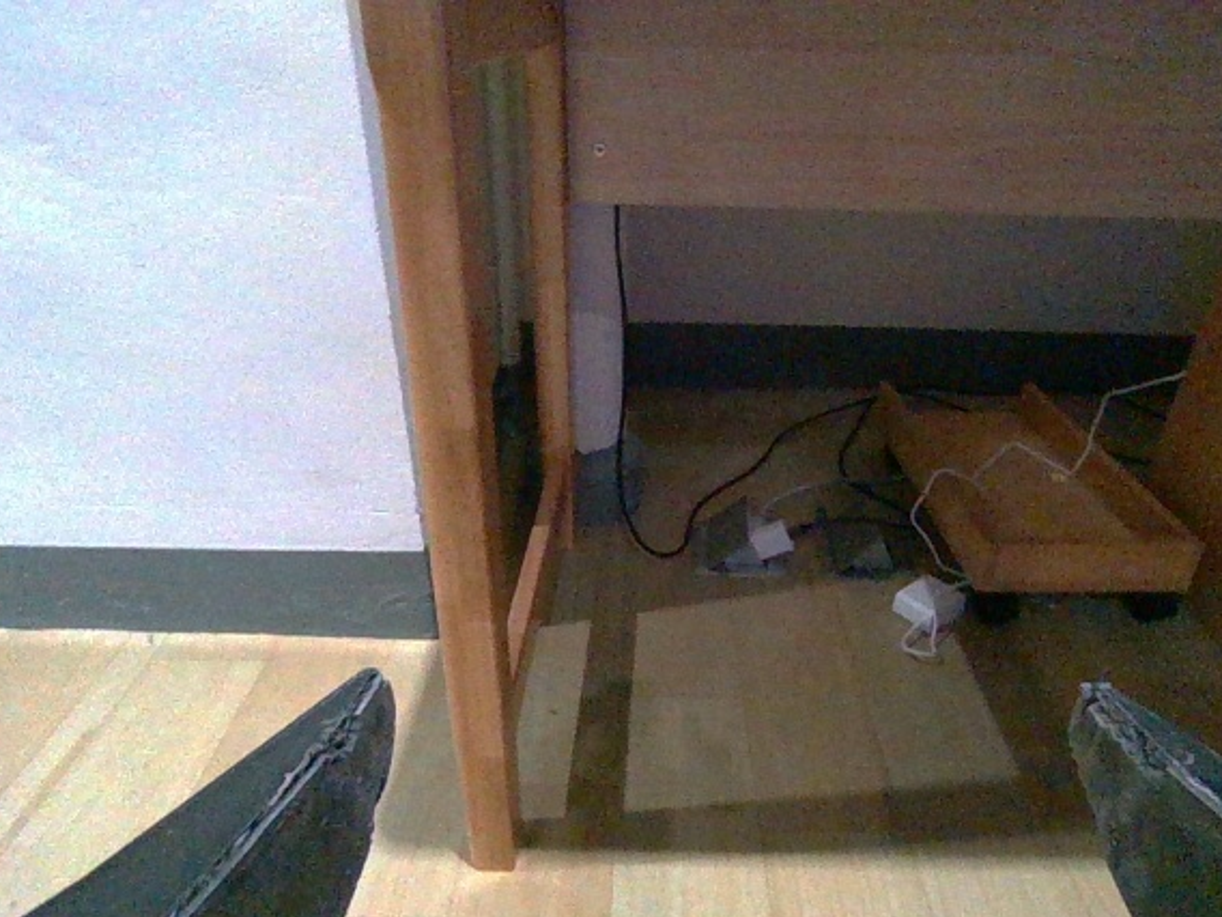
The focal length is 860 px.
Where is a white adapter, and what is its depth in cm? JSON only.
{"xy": [930, 603], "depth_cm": 93.6}
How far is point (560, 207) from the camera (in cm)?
83.4
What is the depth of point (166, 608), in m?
0.96
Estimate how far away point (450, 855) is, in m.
0.68
